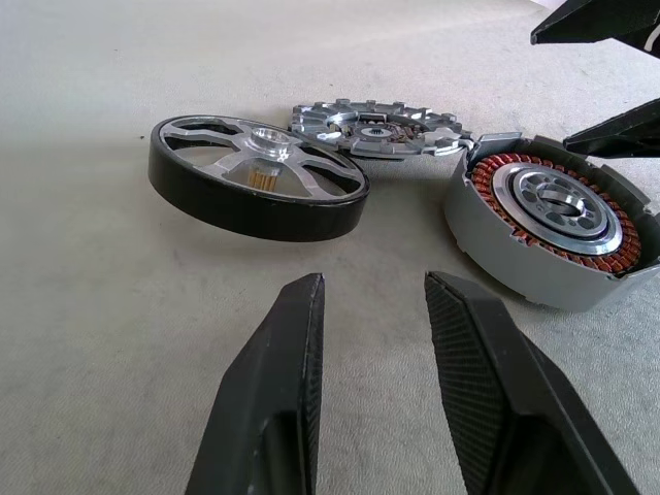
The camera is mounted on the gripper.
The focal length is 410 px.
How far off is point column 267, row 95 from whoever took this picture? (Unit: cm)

Around 24.1 cm

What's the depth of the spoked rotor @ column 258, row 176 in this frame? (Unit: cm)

Around 15.0 cm

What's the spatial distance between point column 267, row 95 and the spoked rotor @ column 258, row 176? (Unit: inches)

Around 4.4 in

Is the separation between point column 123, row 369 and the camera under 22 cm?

Yes

